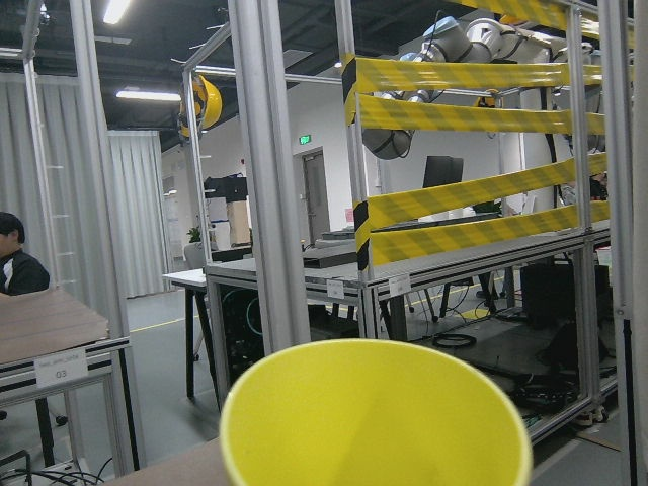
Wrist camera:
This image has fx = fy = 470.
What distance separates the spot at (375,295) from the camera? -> Around 120.1cm
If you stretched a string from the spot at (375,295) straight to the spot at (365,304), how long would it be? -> Around 3.5cm
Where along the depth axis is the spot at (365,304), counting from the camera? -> Around 119.5cm
